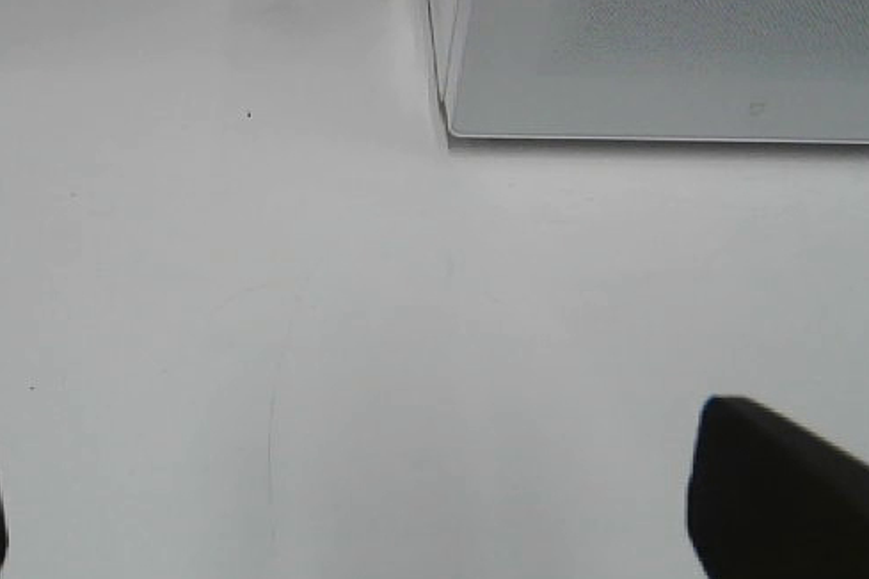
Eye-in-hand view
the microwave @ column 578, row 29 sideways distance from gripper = right by 13 centimetres
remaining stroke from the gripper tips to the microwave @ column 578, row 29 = 39 centimetres
